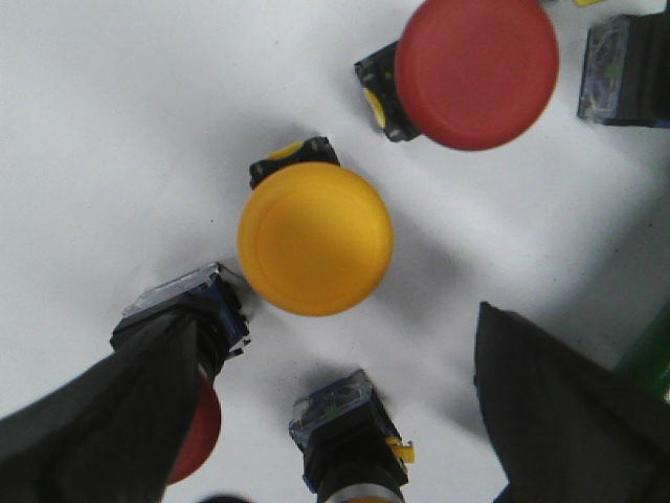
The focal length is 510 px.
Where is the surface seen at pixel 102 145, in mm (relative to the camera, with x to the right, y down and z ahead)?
(-85, -30, 187)

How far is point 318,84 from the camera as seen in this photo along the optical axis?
0.189 m

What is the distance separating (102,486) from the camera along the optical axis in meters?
0.072

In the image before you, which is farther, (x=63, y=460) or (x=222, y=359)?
(x=222, y=359)

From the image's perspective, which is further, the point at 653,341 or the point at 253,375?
the point at 253,375

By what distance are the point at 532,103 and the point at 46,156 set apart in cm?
16.4

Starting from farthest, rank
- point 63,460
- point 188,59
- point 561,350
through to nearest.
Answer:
point 188,59
point 561,350
point 63,460

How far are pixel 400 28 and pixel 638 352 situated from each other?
0.133m

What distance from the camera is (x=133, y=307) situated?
7.50 inches

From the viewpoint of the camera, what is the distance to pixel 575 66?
0.642 ft

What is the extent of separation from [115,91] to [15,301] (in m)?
0.089

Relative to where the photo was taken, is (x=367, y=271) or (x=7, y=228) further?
(x=7, y=228)

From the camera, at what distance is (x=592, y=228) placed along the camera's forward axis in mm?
211

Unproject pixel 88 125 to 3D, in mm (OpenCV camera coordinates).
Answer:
(-89, -37, 185)

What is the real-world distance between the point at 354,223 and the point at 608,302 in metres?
0.149

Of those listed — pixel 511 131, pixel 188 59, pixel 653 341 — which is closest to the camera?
pixel 511 131

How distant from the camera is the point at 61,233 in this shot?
0.632 feet

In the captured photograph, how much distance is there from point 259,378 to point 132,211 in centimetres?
8.5

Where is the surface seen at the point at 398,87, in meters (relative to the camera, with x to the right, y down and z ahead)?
(0.015, -0.033, 0.122)

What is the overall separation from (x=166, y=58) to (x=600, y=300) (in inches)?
7.75

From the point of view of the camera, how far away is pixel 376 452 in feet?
0.596

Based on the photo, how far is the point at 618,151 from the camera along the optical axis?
8.05 inches

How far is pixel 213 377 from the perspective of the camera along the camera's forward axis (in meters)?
0.154
